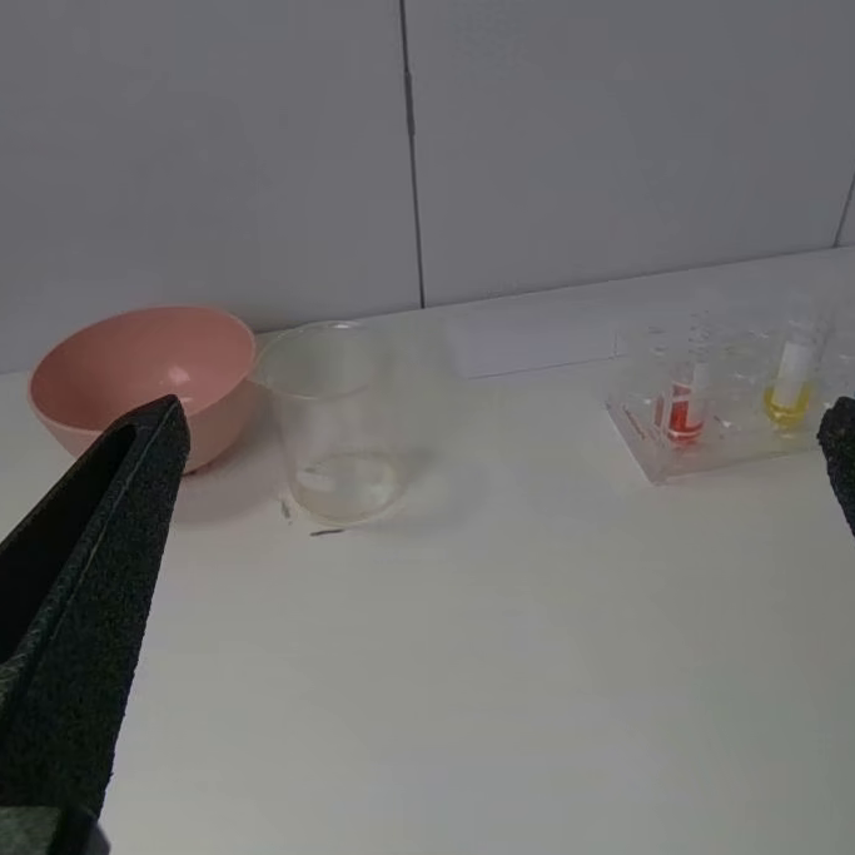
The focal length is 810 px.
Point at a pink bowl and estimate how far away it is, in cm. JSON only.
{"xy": [162, 352], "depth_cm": 59.3}
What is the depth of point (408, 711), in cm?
41.2
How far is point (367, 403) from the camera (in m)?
0.538
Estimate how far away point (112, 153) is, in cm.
57.3
